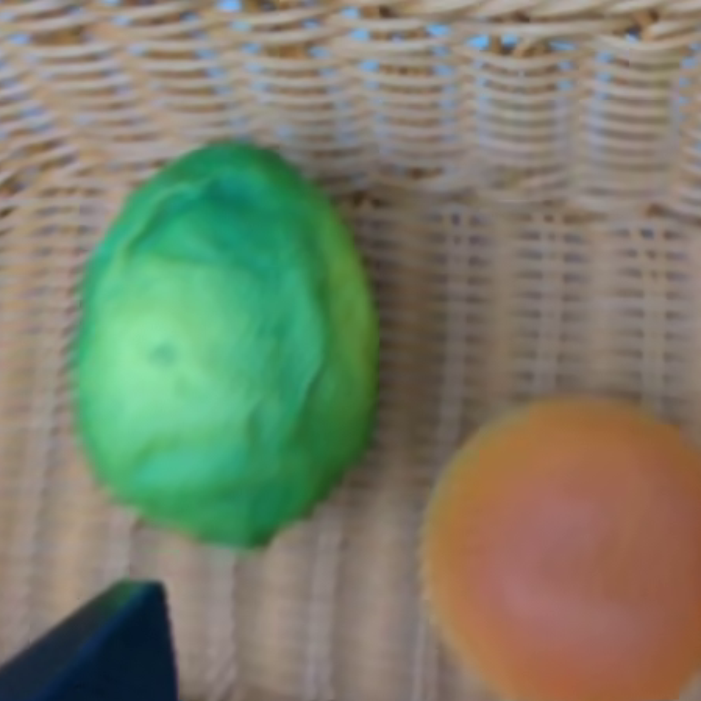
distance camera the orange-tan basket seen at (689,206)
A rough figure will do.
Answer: The depth is 9 inches.
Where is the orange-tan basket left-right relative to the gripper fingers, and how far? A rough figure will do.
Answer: Best guess: 2 inches right.
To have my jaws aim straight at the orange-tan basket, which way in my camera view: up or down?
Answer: Shift up, then it points at the orange-tan basket.
